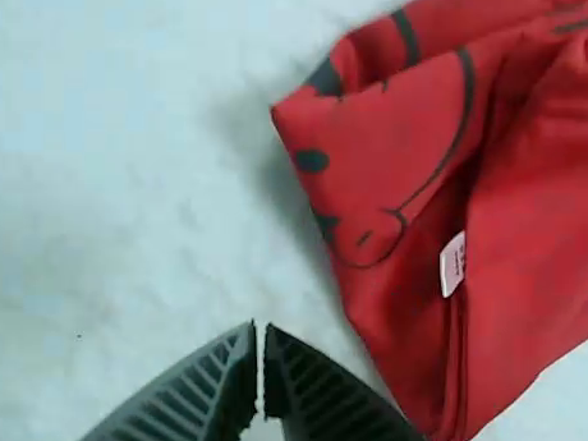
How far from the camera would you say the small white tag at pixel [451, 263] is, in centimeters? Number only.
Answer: 19.2
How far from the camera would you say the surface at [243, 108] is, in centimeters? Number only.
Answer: 21.3
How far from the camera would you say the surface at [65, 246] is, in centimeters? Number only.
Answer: 22.6
